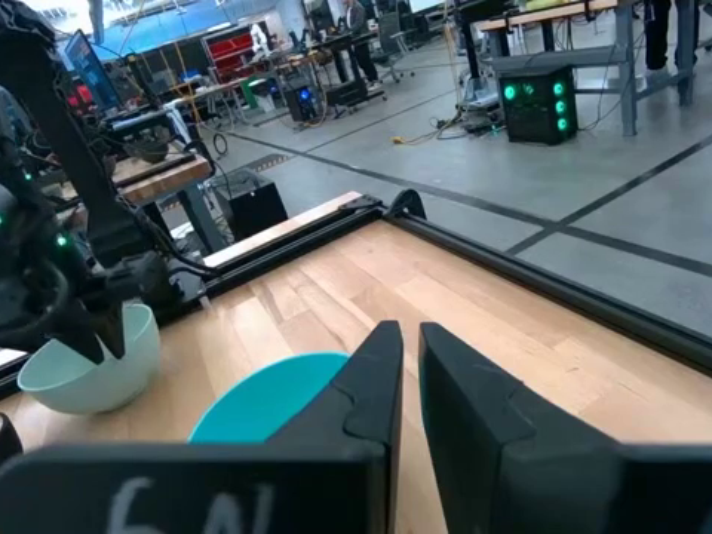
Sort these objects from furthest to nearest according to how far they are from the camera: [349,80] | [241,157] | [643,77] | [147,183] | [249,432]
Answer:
1. [349,80]
2. [241,157]
3. [643,77]
4. [147,183]
5. [249,432]

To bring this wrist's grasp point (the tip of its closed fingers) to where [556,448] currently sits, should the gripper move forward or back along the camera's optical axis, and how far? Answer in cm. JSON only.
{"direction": "back", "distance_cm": 5.3}

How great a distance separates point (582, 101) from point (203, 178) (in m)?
3.530

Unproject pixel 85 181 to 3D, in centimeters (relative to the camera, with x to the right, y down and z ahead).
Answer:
(-33.6, -10.6, 60.1)

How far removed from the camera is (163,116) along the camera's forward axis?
2.762 meters

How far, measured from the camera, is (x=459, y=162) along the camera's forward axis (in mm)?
3581

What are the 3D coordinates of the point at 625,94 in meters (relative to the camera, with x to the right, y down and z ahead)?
(1.779, -1.141, 3.090)

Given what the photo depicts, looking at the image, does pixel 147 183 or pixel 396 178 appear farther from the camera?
pixel 396 178

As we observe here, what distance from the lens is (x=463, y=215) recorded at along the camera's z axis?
274.9cm

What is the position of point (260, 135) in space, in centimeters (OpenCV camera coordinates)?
(-107.9, -148.7, 545.3)

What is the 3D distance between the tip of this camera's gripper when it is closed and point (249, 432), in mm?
287

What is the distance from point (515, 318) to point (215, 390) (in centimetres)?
31.6

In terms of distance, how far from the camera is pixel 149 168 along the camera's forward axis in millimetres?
1783

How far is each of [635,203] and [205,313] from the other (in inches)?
91.83

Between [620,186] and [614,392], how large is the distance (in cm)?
256.2

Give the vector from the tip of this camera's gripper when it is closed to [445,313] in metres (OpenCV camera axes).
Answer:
(0.082, 0.031, 0.398)

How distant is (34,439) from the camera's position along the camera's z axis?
20.70 inches

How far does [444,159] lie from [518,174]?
77.1cm

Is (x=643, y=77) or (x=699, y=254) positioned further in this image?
(x=643, y=77)

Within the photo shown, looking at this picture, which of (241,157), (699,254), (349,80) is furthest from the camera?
(349,80)

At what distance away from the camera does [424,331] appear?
10.1cm

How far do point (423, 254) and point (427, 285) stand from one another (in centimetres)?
8.3

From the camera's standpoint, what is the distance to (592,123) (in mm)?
3485

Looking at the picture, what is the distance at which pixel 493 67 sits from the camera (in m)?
3.488

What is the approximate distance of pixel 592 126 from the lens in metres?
3.429

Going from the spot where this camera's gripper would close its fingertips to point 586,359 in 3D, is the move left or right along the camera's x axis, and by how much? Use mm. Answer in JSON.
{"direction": "right", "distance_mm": 175}

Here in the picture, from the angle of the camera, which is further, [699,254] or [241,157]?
[241,157]
